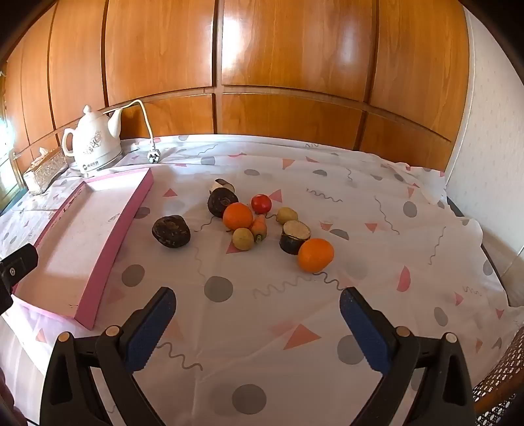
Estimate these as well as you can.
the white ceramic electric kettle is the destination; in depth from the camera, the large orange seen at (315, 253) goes farther
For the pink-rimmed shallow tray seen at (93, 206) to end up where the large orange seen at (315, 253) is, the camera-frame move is 14.5 in to the right, 2.7 in down and 3.2 in back.
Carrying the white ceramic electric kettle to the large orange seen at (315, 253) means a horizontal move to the right in the frame.
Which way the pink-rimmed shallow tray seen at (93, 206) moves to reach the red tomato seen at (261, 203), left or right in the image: right.
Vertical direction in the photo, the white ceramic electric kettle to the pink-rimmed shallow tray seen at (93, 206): down.
